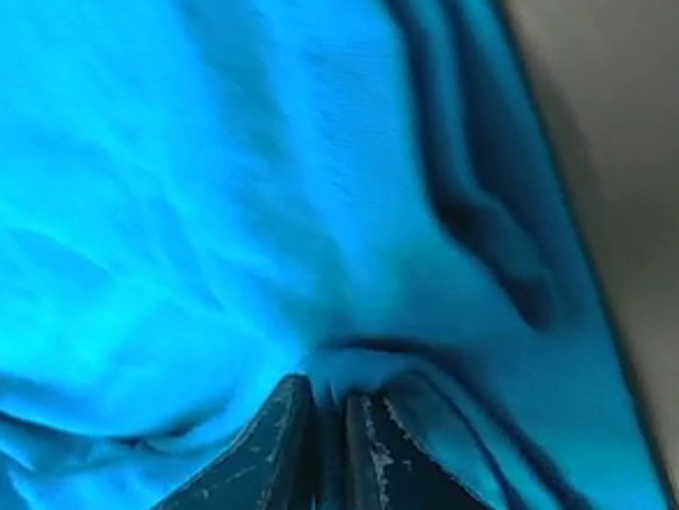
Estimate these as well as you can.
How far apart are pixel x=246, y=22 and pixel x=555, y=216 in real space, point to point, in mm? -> 45 mm
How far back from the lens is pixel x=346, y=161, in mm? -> 117 mm
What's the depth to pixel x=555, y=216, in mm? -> 110 mm
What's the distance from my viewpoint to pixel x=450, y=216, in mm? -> 116 mm
